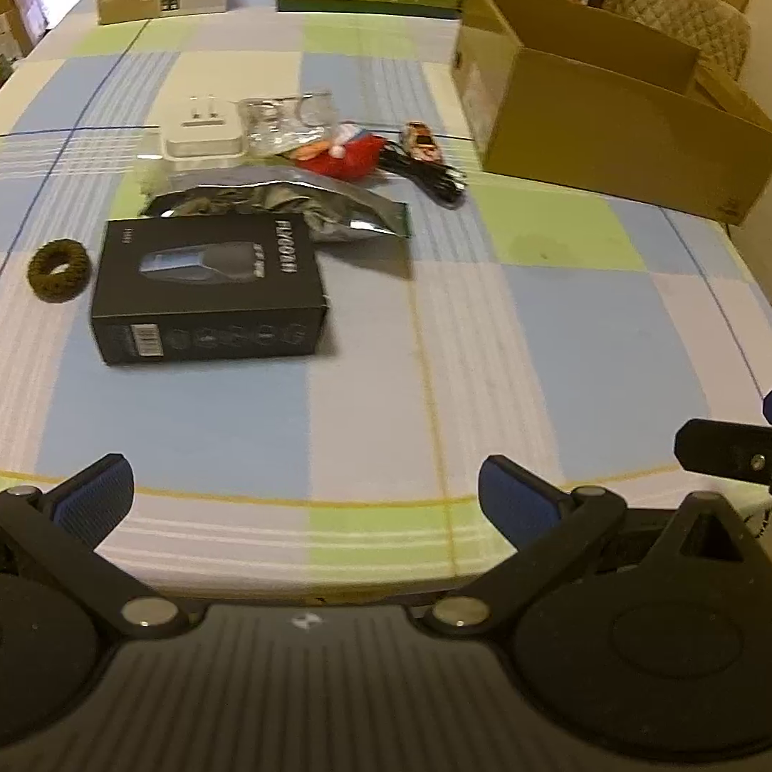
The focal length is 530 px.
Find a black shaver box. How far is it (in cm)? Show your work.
Position in the image: (185, 287)
Opposite edges: (93, 293), (321, 281)
Apparent size = √((321 − 93)² + (293 − 281)²) = 228 px
Physical size ≈ 12.4 cm
Distance from the camera = focal length × physical size ÷ apparent size = 530 × 12.4 ÷ 228 = 28.8 cm
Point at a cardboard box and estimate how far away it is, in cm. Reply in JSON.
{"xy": [572, 94], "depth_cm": 36.3}
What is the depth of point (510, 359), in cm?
32.0
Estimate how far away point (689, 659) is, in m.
0.04
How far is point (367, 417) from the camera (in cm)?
29.0
